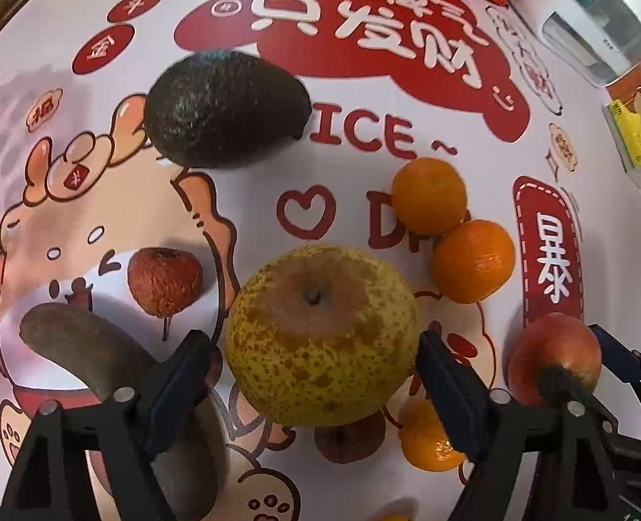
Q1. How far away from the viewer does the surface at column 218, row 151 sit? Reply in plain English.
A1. 11.4 centimetres from the camera.

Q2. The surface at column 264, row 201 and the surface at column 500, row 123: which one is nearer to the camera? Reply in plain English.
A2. The surface at column 264, row 201, it seems.

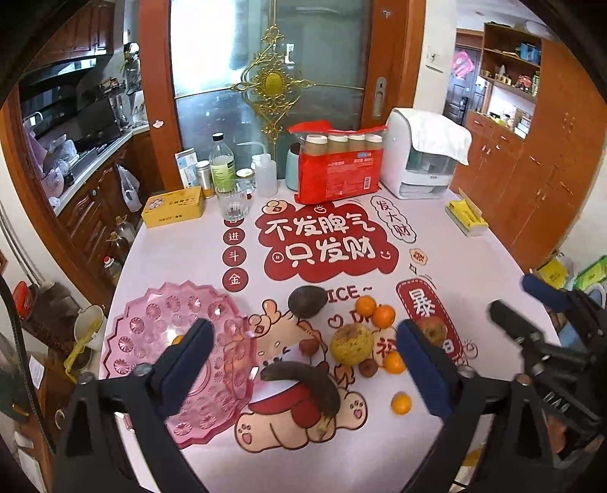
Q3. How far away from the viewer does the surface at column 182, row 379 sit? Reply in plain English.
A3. 7.5 centimetres from the camera.

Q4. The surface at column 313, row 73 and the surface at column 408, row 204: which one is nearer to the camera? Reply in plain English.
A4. The surface at column 313, row 73, it seems.

